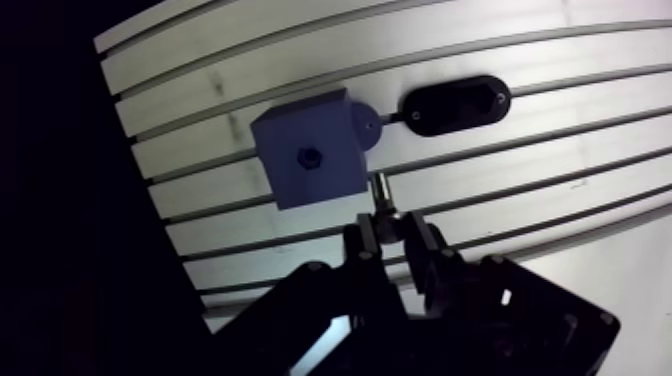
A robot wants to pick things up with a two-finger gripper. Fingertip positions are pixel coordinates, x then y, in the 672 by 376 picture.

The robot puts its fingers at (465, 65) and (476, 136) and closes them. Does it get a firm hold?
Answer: Yes

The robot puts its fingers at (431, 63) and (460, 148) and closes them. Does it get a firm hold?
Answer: Yes

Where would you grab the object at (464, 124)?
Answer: [[449, 70], [462, 139]]

